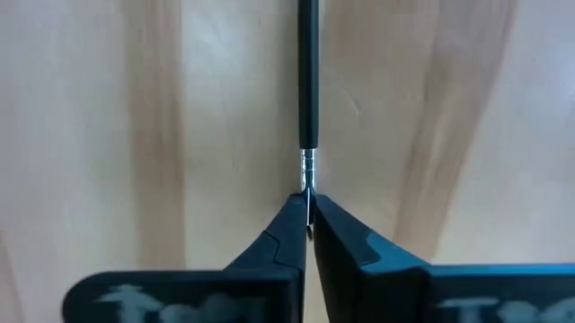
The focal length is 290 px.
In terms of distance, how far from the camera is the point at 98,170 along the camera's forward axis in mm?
111

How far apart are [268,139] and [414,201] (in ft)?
0.204

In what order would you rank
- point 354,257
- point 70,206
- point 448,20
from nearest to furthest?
point 354,257, point 448,20, point 70,206

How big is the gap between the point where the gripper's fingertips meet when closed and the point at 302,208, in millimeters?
19

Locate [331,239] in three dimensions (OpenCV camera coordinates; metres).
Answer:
(0.012, 0.022, 0.078)

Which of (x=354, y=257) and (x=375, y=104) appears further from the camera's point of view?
(x=375, y=104)

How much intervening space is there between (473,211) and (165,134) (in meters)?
0.123

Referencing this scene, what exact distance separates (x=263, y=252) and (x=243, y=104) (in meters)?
0.057

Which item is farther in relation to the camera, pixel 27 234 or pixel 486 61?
pixel 27 234

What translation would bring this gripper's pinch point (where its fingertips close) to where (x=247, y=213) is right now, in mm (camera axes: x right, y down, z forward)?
(-26, 3, 7)

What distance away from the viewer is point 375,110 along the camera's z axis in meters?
0.104

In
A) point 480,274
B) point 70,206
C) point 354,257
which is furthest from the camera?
point 70,206

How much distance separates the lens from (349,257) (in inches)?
2.55

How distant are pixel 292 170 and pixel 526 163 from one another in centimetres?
8.9

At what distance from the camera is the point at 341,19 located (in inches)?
3.74

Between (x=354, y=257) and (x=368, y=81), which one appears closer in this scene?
(x=354, y=257)

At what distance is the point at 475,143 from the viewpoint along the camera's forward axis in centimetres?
10.7

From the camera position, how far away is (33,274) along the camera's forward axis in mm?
125

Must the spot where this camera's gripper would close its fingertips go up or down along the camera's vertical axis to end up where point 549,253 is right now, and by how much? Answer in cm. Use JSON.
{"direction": "down", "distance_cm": 2.1}

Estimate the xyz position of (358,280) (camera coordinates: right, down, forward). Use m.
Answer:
(0.015, 0.026, 0.061)

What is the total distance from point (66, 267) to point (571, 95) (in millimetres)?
208

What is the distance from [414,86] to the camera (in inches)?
3.99

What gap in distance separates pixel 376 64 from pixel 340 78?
0.013 metres

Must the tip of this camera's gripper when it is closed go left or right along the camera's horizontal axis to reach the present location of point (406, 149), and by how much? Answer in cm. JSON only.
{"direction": "right", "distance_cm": 3.4}

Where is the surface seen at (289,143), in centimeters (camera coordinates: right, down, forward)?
(0.2, -0.6, 10.8)

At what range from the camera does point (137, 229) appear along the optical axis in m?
0.118

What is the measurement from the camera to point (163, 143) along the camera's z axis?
0.108m
